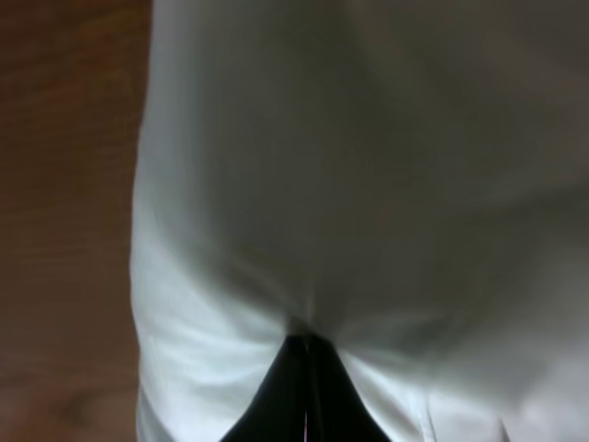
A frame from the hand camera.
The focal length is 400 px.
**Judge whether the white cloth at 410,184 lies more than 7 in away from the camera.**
no

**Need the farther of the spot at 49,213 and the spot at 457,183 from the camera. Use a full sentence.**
Between the spot at 49,213 and the spot at 457,183, the more distant from the lens is the spot at 49,213.

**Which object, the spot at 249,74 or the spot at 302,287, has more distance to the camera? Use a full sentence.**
Given the spot at 249,74 and the spot at 302,287, the farther one from the lens is the spot at 302,287.

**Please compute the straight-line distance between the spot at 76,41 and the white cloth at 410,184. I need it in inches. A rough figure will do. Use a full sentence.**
The spot at 76,41 and the white cloth at 410,184 are 4 in apart.

